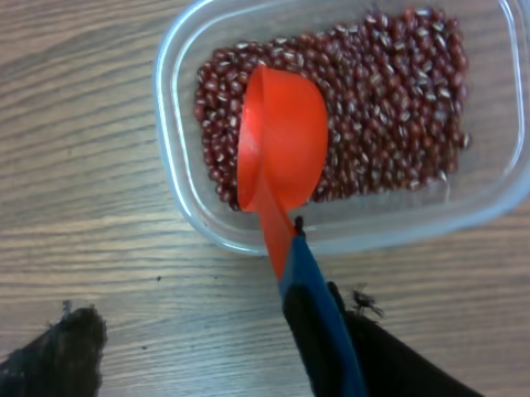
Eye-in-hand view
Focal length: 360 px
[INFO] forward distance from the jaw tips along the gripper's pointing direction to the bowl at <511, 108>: 14.0 cm.
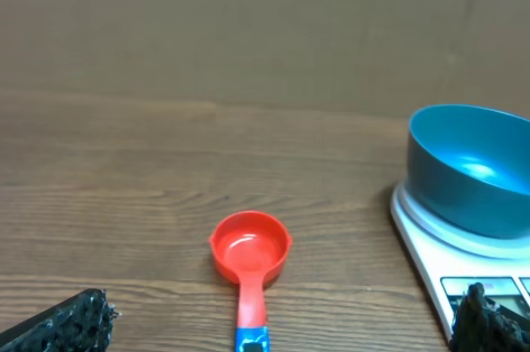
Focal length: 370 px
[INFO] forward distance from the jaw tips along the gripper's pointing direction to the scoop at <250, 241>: 19.9 cm.
